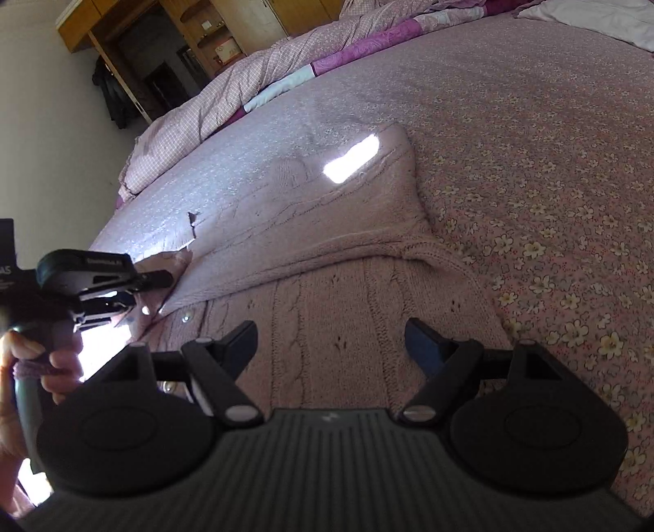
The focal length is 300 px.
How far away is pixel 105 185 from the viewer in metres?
2.01

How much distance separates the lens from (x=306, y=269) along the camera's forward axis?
223 mm

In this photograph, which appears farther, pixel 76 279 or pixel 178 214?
pixel 178 214

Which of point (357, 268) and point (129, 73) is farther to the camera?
point (129, 73)

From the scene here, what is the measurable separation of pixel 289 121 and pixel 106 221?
217.4 centimetres

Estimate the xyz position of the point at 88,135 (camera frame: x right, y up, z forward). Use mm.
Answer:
(-2145, 1022, 1897)

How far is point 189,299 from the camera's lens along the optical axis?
25.7 centimetres

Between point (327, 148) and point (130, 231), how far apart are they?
0.56m

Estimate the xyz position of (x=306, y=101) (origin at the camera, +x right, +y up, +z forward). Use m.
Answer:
(-0.059, 0.352, 0.653)

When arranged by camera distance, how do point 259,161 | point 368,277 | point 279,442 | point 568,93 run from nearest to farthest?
point 279,442, point 368,277, point 568,93, point 259,161

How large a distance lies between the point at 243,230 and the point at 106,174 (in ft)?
8.59

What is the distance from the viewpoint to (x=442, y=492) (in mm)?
34

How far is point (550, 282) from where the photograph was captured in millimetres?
124

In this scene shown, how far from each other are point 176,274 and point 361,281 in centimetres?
21.1

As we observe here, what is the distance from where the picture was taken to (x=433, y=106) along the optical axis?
1.092ft

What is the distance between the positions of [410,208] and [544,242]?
9.8 cm

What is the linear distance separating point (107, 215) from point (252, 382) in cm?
252.9

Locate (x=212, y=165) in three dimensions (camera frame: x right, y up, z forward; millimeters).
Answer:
(-271, 195, 636)

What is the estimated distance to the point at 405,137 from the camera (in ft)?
0.93

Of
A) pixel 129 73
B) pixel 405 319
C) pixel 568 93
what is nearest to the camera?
pixel 405 319

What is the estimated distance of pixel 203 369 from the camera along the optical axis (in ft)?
0.24

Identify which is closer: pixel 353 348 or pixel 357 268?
pixel 353 348

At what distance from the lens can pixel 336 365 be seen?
0.522 feet
